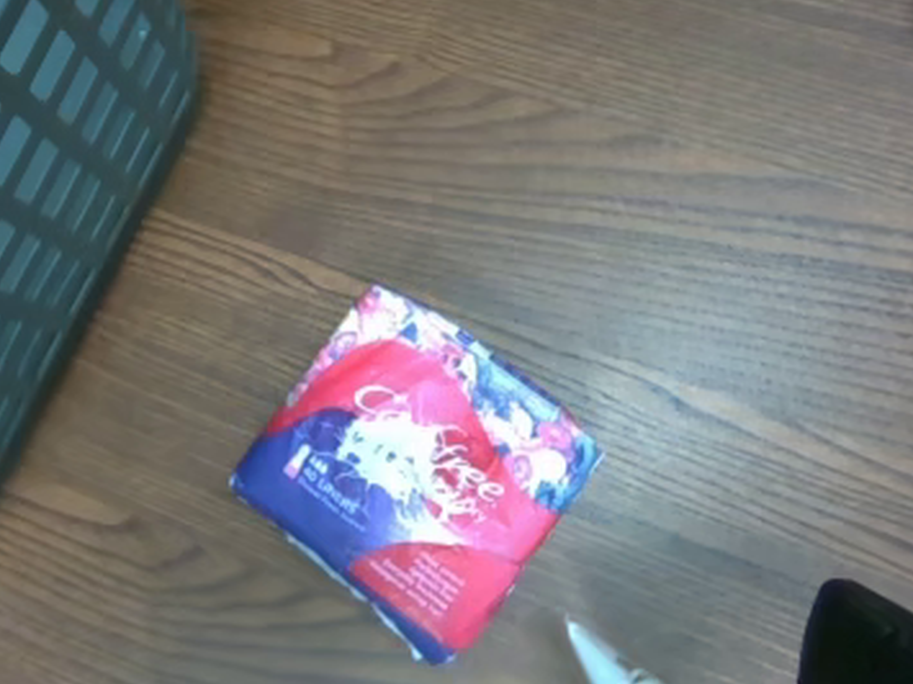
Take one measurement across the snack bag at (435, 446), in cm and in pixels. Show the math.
Physical size ≈ 12.0 cm
Endpoints: (336, 574), (500, 363)
Apparent size = √((500 - 336)² + (574 - 363)²) = 267 px
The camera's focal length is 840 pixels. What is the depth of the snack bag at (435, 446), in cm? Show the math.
Distance from the camera = focal length × physical size / apparent size = 840 × 12.0 / 267 = 37.8 cm
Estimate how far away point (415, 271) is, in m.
0.445
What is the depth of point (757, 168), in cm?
42.7
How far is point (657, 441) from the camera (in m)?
0.413
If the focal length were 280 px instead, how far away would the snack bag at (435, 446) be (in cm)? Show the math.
Distance from the camera = focal length × physical size / apparent size = 280 × 12.0 / 267 = 12.6 cm
